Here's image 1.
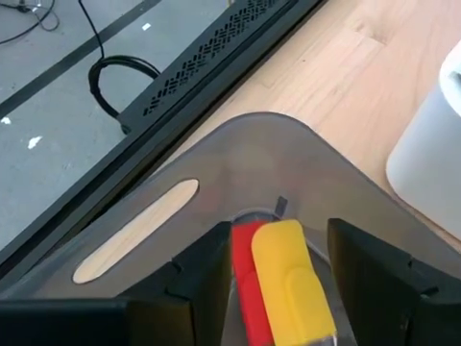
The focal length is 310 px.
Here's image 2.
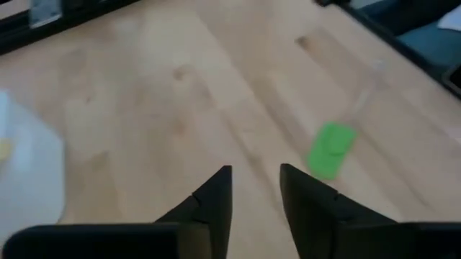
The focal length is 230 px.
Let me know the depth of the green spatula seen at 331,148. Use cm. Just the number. 23.6
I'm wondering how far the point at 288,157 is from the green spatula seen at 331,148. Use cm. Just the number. 4.4
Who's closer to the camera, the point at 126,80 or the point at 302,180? point at 302,180
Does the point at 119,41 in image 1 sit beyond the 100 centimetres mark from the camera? Yes.
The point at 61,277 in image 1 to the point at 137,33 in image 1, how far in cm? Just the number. 148.7
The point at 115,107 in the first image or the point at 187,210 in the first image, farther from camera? point at 115,107 in the first image
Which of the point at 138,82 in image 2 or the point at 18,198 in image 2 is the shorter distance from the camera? point at 18,198 in image 2
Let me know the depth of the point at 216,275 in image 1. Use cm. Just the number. 7.9
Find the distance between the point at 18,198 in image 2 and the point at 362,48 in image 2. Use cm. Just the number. 39.7
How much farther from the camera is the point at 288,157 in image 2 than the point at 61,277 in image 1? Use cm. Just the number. 7.0
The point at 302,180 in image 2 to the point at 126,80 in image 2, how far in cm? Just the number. 31.4
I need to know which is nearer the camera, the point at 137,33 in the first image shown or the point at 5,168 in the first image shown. point at 5,168 in the first image shown
